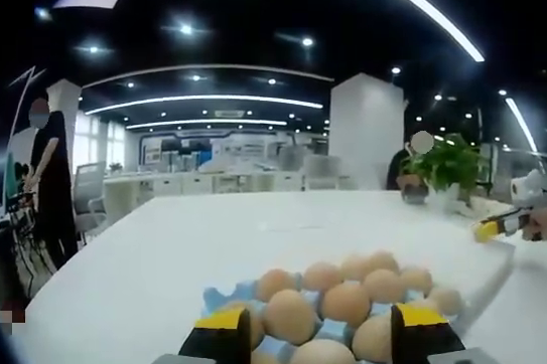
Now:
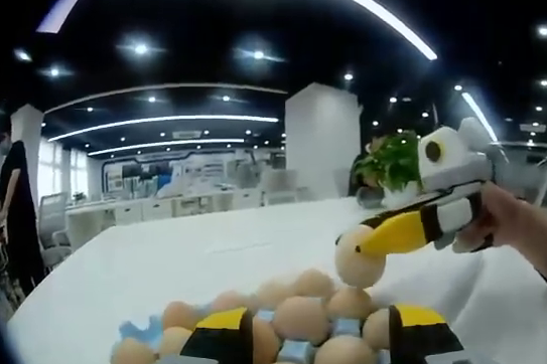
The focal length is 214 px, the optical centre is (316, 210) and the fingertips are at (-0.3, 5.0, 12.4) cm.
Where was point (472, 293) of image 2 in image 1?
[503, 288]
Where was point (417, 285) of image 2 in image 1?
[453, 278]
